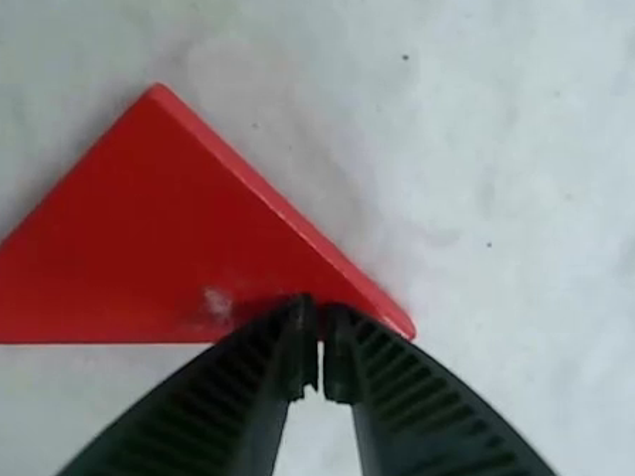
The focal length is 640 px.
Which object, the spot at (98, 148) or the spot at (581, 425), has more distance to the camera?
spot at (581, 425)
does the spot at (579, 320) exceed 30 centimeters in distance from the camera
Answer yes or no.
no
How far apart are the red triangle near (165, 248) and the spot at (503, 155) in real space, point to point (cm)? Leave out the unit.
6.7
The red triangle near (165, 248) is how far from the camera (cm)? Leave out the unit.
12.1
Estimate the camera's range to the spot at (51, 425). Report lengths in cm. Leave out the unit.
14.0
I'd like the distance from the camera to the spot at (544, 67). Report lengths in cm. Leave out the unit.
11.7
